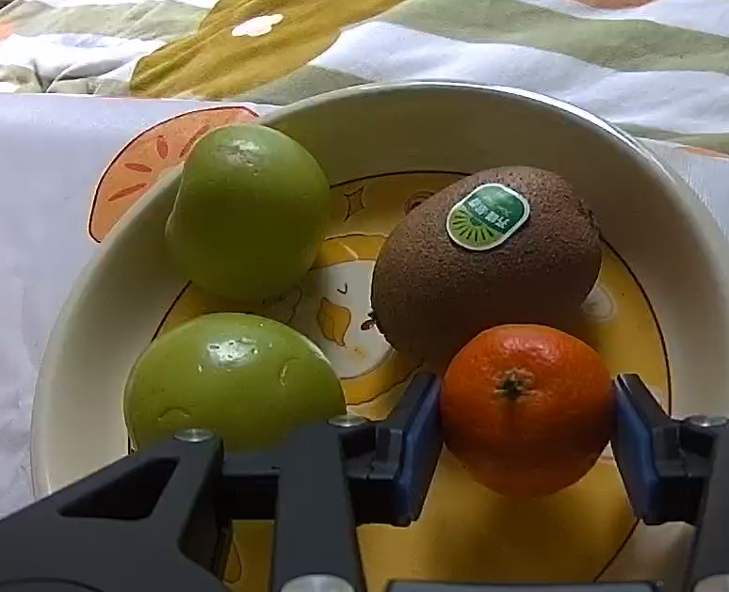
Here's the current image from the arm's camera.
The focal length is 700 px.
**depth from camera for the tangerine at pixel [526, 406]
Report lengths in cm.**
12.2 cm.

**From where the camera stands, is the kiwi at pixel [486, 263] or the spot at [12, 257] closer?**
The kiwi at pixel [486, 263] is closest.

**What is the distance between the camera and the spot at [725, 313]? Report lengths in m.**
Around 0.153 m.

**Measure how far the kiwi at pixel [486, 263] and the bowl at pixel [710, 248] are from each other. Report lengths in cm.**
Somewhere around 5.8 cm.

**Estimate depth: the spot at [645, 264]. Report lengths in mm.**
Somewhere near 186 mm.

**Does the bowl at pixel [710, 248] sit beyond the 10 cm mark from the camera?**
yes

